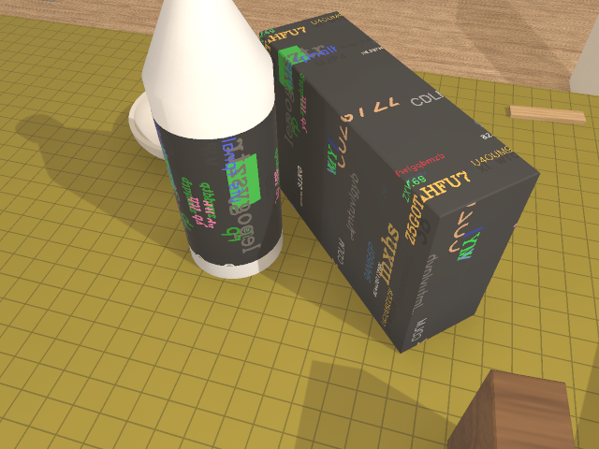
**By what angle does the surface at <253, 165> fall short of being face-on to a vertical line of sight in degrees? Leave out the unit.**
90

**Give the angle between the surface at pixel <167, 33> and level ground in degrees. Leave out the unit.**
62

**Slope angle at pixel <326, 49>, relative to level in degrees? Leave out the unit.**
0

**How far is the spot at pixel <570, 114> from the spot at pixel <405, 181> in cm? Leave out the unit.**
32.2

